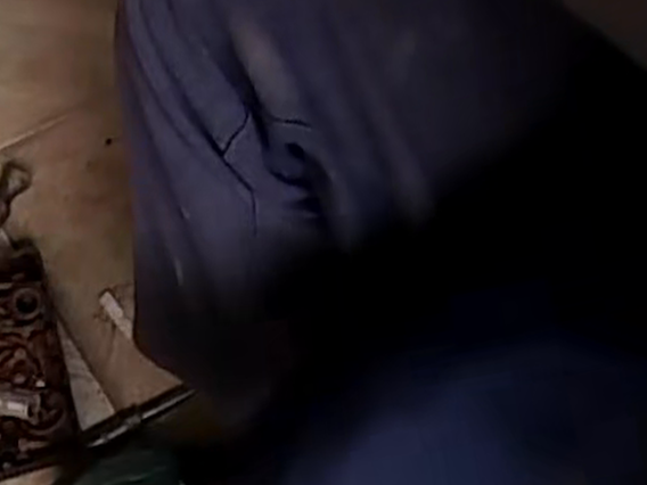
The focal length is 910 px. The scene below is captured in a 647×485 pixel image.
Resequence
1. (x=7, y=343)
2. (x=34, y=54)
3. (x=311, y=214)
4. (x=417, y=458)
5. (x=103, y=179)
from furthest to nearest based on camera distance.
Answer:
(x=34, y=54) > (x=103, y=179) > (x=7, y=343) > (x=311, y=214) > (x=417, y=458)

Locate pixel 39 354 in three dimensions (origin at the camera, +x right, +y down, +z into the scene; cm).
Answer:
(-24.0, 9.5, 75.3)

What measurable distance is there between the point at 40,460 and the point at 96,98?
390 mm

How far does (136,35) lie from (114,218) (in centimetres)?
48.9

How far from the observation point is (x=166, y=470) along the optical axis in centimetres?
68.9

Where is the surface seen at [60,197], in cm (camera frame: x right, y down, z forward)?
(-25.2, -4.3, 84.9)

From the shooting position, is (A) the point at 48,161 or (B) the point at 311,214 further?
(A) the point at 48,161

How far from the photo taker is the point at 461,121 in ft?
1.230

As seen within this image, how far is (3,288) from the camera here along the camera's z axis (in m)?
0.766

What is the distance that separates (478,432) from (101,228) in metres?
0.564

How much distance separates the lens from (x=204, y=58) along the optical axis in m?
0.357

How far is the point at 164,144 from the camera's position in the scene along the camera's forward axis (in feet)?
1.373

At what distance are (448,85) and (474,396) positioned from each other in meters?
0.123

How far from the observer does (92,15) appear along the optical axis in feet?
3.271

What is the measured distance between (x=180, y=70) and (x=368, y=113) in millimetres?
80

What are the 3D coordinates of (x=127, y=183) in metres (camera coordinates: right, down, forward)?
(-0.192, -0.057, 0.870)

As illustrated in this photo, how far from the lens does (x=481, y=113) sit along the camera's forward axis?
37.5cm

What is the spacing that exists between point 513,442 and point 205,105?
0.587 ft

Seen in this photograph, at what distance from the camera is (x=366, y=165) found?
37.5 cm

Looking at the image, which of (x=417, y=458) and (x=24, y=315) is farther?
(x=24, y=315)

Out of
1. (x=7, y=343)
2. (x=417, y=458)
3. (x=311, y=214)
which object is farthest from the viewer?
(x=7, y=343)

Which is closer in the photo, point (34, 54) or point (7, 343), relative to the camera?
point (7, 343)

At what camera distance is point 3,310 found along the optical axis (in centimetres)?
75.5
